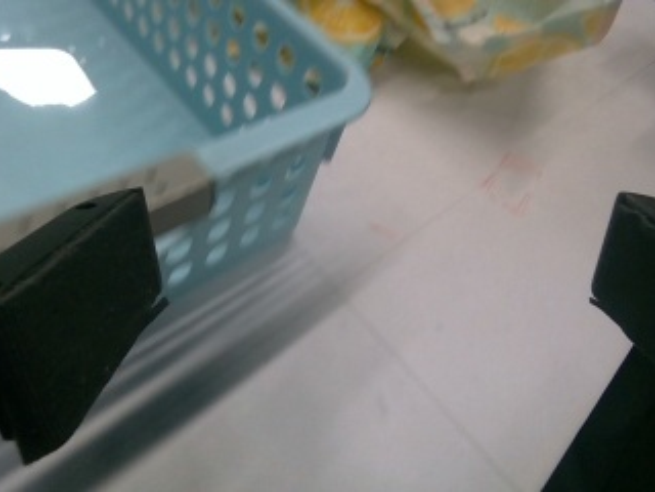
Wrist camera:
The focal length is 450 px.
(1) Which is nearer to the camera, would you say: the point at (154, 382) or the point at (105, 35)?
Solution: point at (154, 382)
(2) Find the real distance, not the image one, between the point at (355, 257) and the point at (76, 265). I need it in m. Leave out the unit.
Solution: 0.146
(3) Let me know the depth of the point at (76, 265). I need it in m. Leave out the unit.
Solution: 0.064
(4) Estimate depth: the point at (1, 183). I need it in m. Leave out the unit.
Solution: 0.183
